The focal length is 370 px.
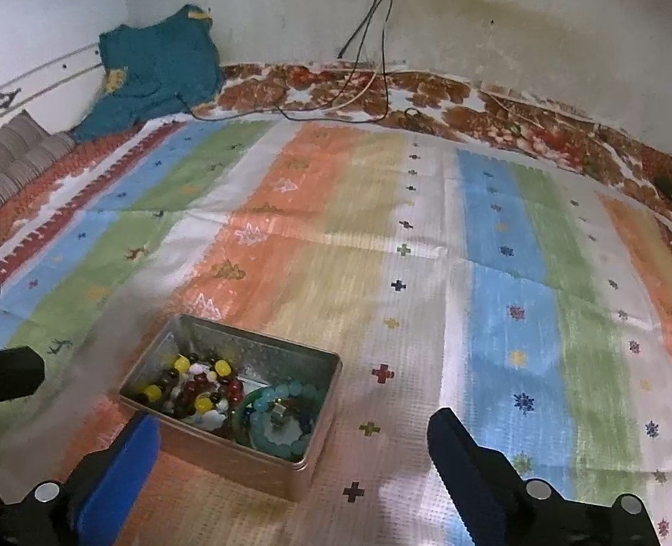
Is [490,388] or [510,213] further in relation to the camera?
[510,213]

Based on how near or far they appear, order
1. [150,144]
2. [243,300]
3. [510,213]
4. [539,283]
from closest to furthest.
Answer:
[243,300] → [539,283] → [510,213] → [150,144]

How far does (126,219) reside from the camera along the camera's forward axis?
48.0 centimetres

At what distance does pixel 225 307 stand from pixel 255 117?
0.58m

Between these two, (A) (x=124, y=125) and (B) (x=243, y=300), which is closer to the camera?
(B) (x=243, y=300)

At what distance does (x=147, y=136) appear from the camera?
0.73 metres

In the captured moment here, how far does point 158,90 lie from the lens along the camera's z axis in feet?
2.73

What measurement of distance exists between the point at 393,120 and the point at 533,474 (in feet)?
2.46

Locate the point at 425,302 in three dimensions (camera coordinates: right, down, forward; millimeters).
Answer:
(95, 29, 380)

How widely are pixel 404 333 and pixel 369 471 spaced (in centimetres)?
14.4

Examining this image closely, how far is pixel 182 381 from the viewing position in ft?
0.93

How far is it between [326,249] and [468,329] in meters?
0.19

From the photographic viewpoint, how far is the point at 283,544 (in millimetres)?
191

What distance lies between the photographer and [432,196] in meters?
0.55

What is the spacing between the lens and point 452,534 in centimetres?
20.0

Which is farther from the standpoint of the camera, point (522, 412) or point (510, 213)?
point (510, 213)

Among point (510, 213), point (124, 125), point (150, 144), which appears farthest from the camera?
point (124, 125)

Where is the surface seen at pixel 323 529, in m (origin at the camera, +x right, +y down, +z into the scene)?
(-0.005, 0.170, 0.202)

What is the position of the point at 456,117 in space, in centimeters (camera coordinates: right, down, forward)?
(29.7, -38.4, 81.1)

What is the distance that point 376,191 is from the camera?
0.55 meters

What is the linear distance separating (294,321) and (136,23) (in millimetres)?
1341

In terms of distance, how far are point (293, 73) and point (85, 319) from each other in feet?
3.01

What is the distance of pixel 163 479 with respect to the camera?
21.8cm
